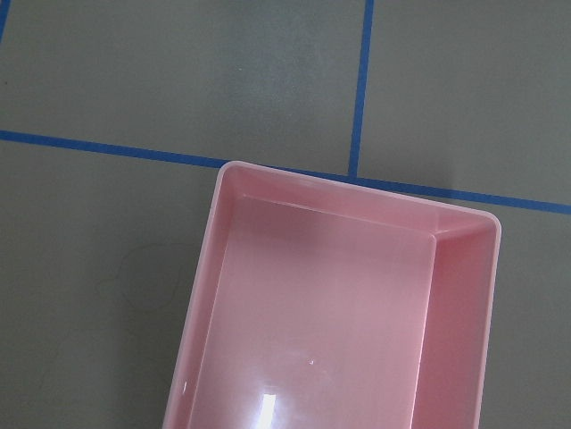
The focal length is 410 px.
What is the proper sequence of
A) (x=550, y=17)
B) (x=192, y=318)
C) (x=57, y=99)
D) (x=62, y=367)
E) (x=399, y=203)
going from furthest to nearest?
1. (x=550, y=17)
2. (x=57, y=99)
3. (x=62, y=367)
4. (x=399, y=203)
5. (x=192, y=318)

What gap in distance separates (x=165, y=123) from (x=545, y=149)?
435 millimetres

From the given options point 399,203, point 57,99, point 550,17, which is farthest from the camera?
point 550,17

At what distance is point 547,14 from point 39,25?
1.949ft

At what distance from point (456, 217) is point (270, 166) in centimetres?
19.6

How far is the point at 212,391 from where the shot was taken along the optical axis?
415 mm

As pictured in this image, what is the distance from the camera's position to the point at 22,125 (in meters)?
0.437

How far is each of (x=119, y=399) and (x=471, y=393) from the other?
0.329 metres

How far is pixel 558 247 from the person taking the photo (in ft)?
1.525

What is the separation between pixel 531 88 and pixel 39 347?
611mm

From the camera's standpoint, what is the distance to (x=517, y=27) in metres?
0.496

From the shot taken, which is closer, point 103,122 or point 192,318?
point 192,318

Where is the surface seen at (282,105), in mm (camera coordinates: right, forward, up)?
(-5, 461, 121)

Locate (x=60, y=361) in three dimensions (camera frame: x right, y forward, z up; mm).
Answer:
(-226, 411, -148)

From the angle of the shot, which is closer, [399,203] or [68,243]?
[399,203]

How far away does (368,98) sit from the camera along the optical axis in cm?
47.0

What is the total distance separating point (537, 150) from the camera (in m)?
0.478

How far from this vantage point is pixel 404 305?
441 mm

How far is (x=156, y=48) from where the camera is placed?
0.458 m

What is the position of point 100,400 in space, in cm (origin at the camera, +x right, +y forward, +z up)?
(-18.5, 40.9, -18.6)

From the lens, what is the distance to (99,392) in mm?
410

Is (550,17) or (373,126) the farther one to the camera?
(550,17)

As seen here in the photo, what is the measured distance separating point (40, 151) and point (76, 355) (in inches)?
8.44
